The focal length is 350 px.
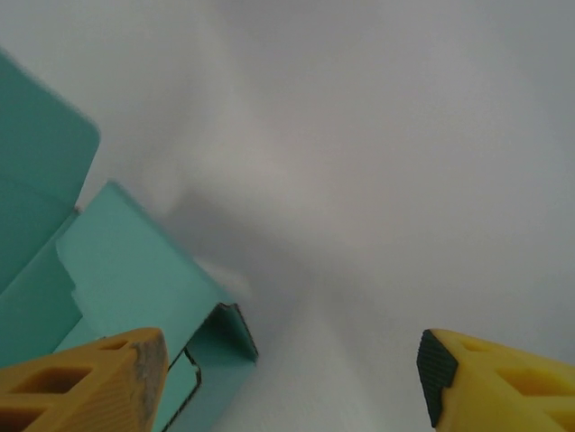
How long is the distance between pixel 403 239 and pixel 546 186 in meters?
0.077

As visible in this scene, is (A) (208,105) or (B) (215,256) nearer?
(B) (215,256)

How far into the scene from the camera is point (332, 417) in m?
0.165

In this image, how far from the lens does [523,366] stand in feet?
0.230

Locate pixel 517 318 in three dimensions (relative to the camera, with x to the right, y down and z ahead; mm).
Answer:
(108, 48, 163)

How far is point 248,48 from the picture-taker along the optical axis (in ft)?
0.748

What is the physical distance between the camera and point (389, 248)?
18.1 centimetres

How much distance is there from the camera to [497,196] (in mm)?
179

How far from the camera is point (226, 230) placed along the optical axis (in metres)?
0.197

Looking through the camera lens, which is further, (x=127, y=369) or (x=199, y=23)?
(x=199, y=23)

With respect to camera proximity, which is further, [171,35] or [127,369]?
[171,35]

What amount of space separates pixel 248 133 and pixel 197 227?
0.208ft

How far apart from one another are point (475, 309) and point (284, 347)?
0.094m

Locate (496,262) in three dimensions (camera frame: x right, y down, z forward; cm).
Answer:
(10.3, 2.3, 17.1)

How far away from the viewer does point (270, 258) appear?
18.9cm

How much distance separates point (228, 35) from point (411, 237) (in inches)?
6.86

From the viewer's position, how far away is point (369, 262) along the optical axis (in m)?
0.181

